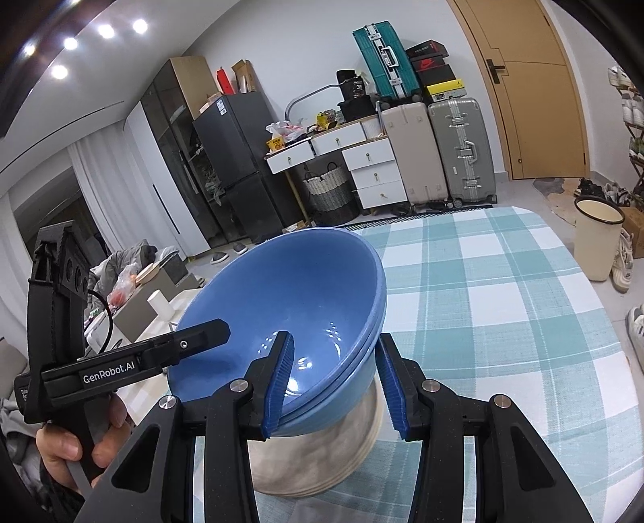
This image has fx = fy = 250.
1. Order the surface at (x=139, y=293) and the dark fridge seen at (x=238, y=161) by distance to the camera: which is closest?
surface at (x=139, y=293)
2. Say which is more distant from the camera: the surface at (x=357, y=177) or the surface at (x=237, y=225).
surface at (x=237, y=225)
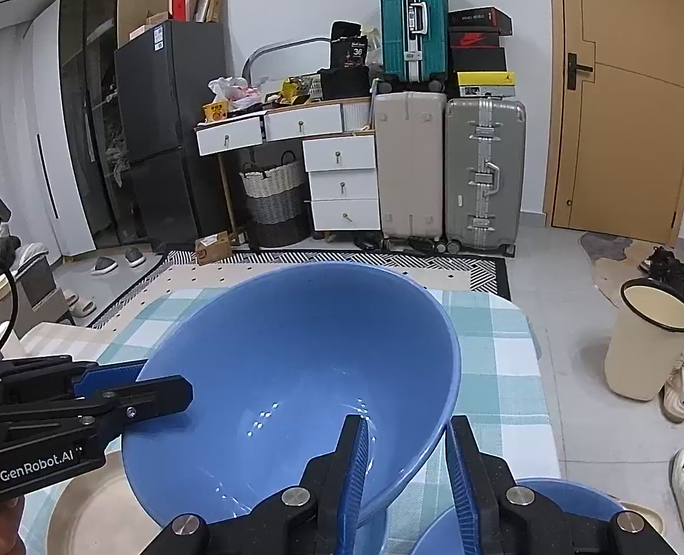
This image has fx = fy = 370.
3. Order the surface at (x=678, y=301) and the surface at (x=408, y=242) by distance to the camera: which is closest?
surface at (x=678, y=301)
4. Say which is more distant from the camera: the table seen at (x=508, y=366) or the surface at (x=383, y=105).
surface at (x=383, y=105)
